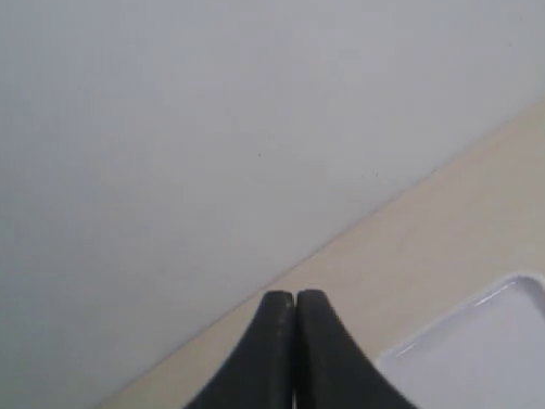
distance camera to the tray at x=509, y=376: 41 cm
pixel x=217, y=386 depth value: 8 cm
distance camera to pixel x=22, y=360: 90 cm
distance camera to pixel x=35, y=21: 56 cm
